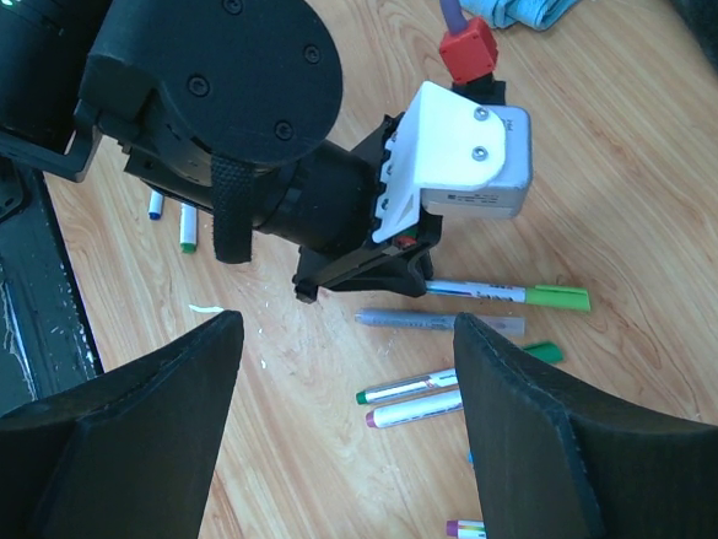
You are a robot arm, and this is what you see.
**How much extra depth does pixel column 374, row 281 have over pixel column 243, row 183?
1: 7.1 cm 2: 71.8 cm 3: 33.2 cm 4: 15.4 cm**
4: 15.4 cm

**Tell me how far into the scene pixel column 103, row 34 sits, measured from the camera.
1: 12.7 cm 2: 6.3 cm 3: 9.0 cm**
1: 12.7 cm

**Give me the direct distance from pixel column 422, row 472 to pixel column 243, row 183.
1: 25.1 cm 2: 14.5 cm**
1: 25.1 cm

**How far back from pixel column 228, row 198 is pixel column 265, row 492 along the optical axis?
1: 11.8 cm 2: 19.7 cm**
2: 19.7 cm

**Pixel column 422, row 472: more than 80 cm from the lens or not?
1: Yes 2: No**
2: No

